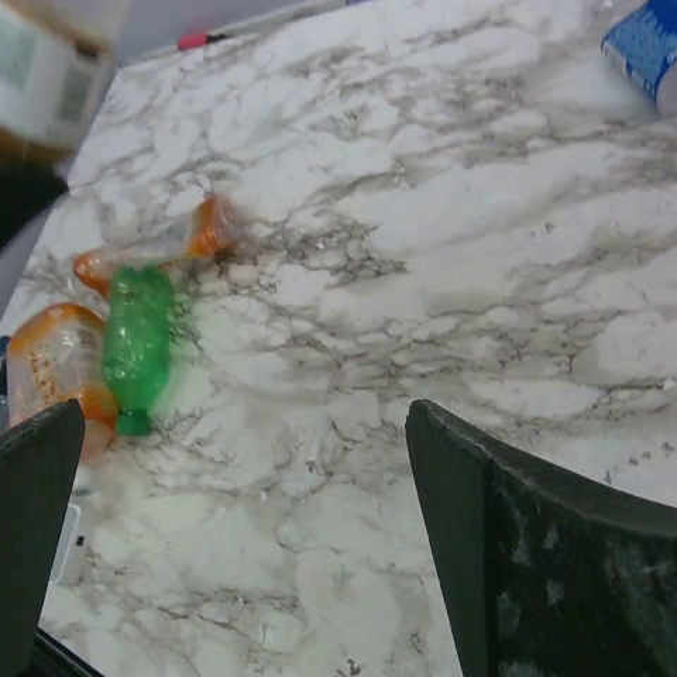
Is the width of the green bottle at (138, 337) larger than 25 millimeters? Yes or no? yes
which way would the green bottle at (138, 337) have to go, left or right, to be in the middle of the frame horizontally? right
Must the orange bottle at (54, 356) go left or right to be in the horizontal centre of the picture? right
